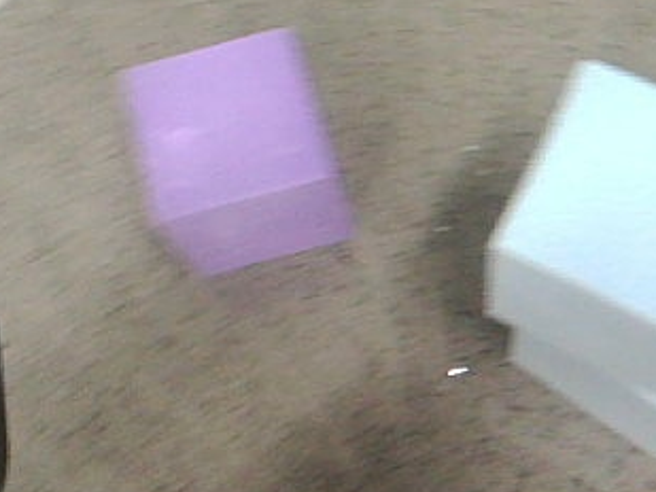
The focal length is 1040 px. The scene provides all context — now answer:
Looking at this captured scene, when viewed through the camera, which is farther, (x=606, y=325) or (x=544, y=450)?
(x=544, y=450)

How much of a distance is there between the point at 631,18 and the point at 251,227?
17.9cm

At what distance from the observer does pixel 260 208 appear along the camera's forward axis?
345 millimetres

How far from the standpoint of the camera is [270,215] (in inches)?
13.78

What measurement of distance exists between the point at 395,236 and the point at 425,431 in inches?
2.81

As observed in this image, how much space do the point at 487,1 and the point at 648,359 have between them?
0.20 metres

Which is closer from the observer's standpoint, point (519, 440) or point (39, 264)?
point (519, 440)

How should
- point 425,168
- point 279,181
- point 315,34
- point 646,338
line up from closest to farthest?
1. point 646,338
2. point 279,181
3. point 425,168
4. point 315,34

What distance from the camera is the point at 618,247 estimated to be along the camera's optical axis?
0.25 m

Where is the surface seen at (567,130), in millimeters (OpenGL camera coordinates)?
(62, 30, -263)

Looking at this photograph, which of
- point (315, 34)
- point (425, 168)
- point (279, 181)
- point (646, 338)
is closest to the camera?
point (646, 338)

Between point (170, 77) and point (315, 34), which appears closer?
point (170, 77)

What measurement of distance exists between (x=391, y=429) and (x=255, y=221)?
8.5 centimetres

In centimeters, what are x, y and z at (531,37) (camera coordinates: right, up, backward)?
(8.2, 8.4, -41.2)

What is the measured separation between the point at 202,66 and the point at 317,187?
6.0 centimetres

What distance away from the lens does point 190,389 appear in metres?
0.38

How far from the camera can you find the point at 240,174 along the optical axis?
1.109 feet

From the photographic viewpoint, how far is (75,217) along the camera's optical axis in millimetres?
407

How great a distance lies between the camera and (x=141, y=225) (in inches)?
15.83

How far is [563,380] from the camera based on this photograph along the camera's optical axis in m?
0.35

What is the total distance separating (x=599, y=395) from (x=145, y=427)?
15.6cm

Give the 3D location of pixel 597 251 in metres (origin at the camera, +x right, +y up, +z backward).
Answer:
(0.065, -0.001, -0.251)

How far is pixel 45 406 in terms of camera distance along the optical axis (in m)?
0.38
